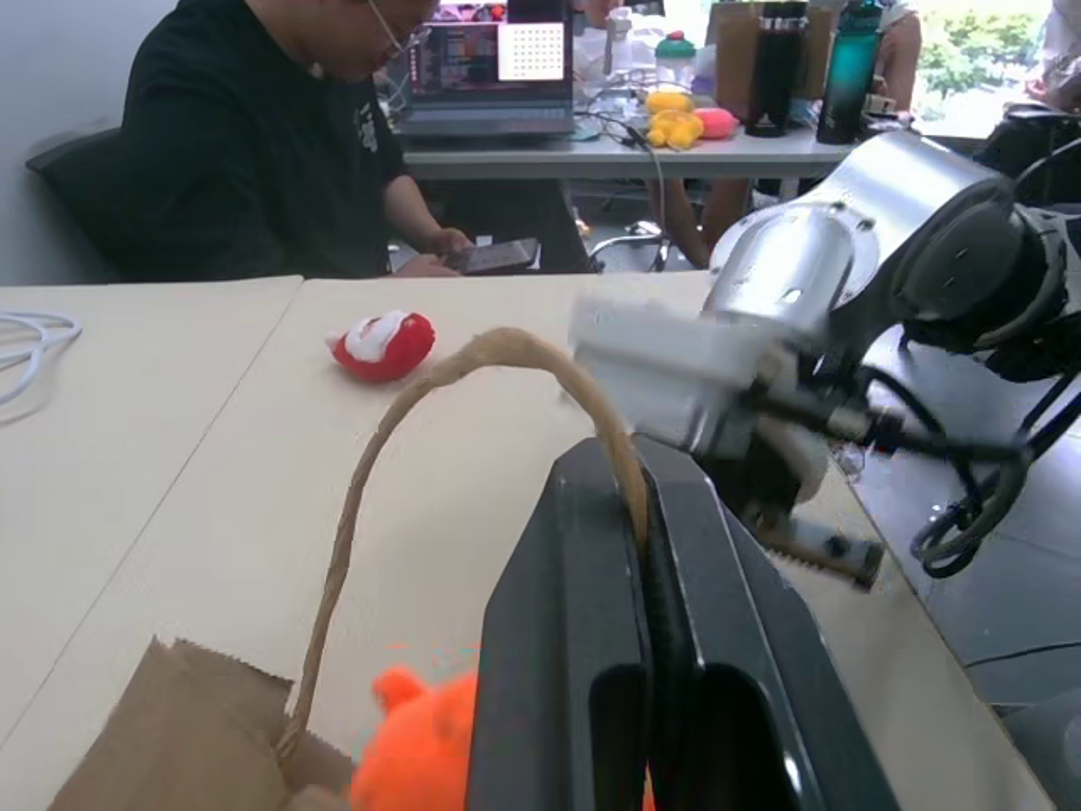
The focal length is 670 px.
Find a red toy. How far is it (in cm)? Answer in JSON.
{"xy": [384, 347], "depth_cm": 50.8}
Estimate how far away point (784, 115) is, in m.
1.085
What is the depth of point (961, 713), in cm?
28.4
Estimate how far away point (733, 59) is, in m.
1.086
